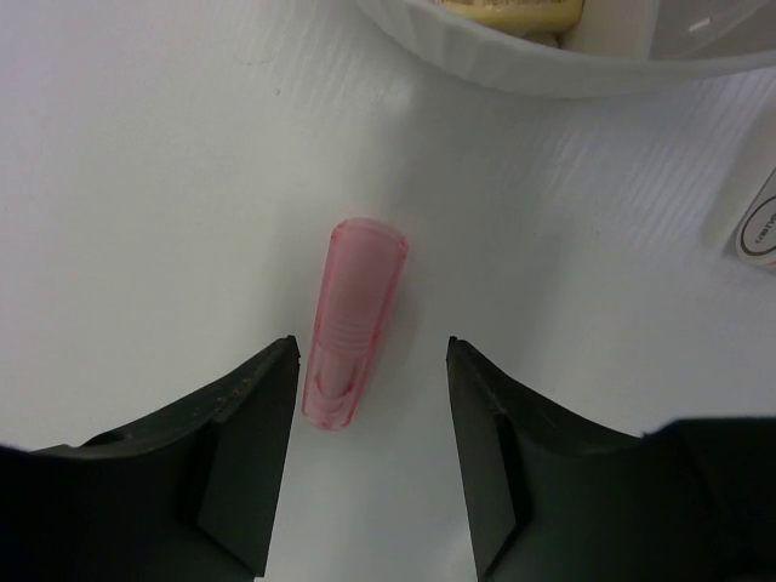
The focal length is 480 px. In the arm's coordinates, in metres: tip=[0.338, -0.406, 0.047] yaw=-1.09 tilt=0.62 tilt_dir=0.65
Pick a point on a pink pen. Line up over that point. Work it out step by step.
Pink pen: pixel (354, 321)
Where the gripper would land: (382, 323)
Offset right in the picture ≈ -0.010 m
Offset up in the picture ≈ 0.001 m
Picture right, in the arm's axes = (cos(yaw), sin(yaw)) = (cos(-1.09), sin(-1.09)) = (0.462, -0.887)
Picture up, in the arm's axes = (-sin(yaw), cos(yaw)) = (0.887, 0.462)
Move = offset right × picture right + offset up × picture up = -0.010 × (0.462, -0.887) + 0.001 × (0.887, 0.462) = (-0.004, 0.009) m
Goal = tip + move = (0.338, -0.406) + (-0.004, 0.009) = (0.334, -0.397) m
Distance to move = √((-0.004)² + 0.009²) = 0.010 m
Lined up before moving (within 0.02 m)? 0.010 < 0.02, so yes
